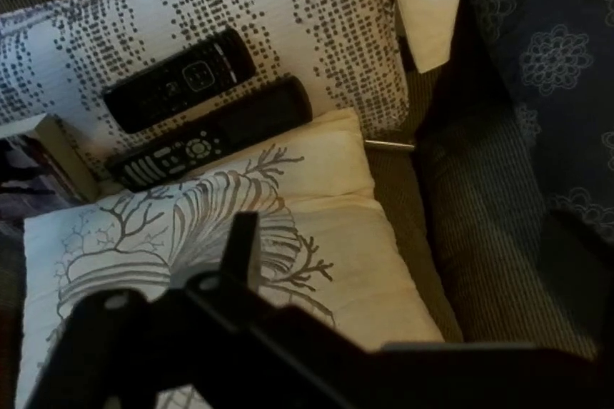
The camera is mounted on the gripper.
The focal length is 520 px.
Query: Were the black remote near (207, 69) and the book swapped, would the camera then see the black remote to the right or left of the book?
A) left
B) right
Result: A
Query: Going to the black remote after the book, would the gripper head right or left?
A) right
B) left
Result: A
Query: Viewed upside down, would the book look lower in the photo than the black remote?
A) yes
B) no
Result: B
